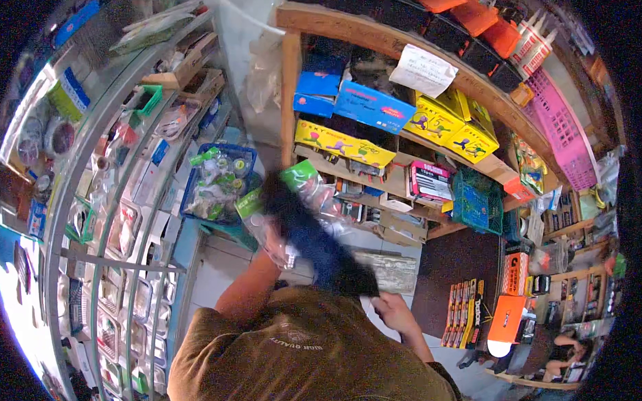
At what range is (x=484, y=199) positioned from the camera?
0.759 meters

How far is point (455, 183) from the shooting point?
2.459 ft

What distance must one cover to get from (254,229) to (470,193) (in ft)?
2.843

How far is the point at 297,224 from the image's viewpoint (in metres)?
0.377

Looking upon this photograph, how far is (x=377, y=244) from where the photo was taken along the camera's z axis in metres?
1.351

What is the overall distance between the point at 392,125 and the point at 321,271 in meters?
0.395

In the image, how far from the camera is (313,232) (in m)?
0.379

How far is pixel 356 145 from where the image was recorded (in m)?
0.626

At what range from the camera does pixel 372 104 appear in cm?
45.2

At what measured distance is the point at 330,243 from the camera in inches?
14.98

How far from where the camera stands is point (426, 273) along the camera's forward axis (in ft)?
4.007

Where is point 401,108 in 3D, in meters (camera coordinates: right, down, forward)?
(0.189, -0.213, 0.431)

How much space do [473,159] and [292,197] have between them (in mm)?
576

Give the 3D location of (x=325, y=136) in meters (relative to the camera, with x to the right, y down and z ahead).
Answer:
(0.015, -0.199, 0.641)

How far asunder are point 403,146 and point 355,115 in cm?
45.4

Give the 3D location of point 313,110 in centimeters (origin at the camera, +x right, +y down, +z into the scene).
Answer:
(-1.7, -22.3, 48.6)
